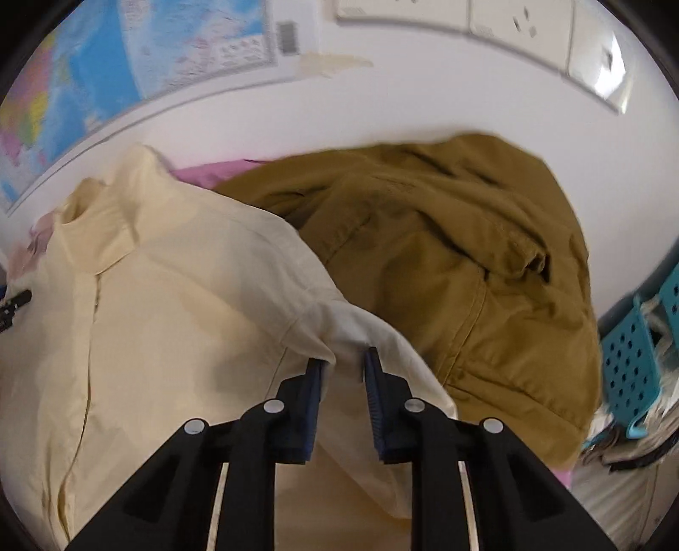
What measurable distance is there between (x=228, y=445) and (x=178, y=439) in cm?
1.6

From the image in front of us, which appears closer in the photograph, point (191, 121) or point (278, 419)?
point (278, 419)

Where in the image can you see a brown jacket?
(458, 263)

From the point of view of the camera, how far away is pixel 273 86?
0.170 metres

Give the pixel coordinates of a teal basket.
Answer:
(632, 360)

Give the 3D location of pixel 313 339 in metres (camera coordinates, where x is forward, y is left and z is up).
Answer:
(0.114, 0.010, -0.021)

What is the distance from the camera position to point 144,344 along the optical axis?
0.136 metres

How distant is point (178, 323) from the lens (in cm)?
13.9

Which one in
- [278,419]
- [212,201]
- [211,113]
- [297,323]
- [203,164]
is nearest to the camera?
[278,419]

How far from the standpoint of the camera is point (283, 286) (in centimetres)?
12.5

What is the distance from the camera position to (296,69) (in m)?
0.156

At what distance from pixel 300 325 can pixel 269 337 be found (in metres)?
0.023

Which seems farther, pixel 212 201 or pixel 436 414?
pixel 212 201

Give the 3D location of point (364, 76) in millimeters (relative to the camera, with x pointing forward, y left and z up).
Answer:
(158, -22, 176)

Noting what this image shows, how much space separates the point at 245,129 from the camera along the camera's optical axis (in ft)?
0.686

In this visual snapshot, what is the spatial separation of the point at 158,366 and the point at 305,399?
0.373ft

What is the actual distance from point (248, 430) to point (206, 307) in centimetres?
9.9

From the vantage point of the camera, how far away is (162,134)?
203mm

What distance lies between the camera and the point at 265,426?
64 millimetres
